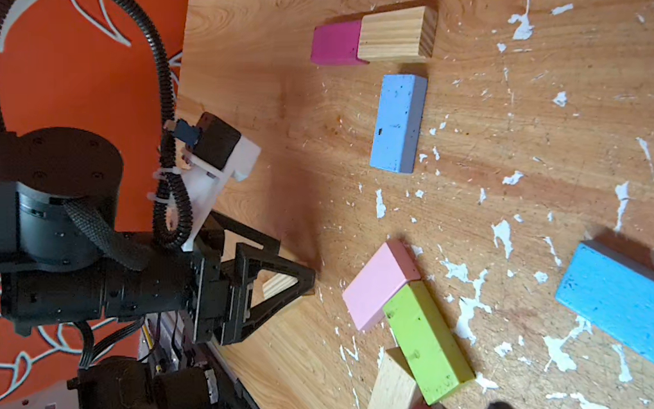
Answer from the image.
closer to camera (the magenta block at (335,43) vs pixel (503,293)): pixel (503,293)
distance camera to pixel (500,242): 24.5 centimetres
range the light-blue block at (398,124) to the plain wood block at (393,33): 6.0 centimetres
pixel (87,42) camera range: 63.1 centimetres
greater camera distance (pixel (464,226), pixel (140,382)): pixel (140,382)
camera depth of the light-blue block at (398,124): 28.6 centimetres
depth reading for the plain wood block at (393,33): 29.2 centimetres
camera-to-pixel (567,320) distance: 21.7 centimetres
